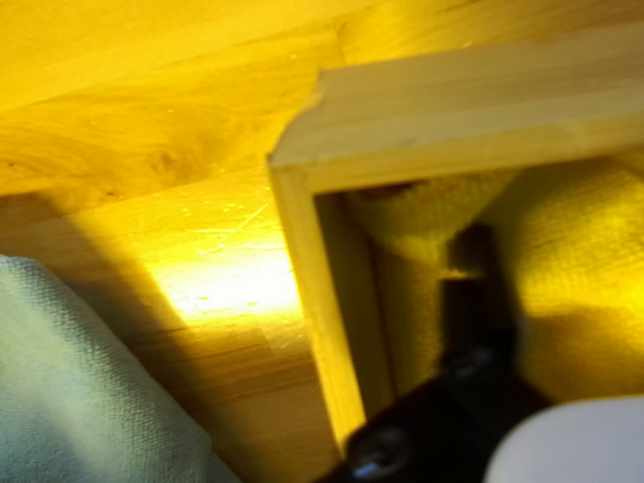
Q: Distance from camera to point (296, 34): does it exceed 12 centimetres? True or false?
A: true
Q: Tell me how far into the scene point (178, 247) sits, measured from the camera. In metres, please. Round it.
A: Point (178, 247) sits about 0.29 metres away.
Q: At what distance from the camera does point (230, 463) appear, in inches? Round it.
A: It's about 14 inches away.
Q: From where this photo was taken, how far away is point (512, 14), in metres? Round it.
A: Depth: 0.23 metres.
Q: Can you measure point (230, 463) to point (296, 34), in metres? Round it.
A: It comes to 0.23 metres.
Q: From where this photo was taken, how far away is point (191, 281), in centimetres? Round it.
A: 30 centimetres or so.
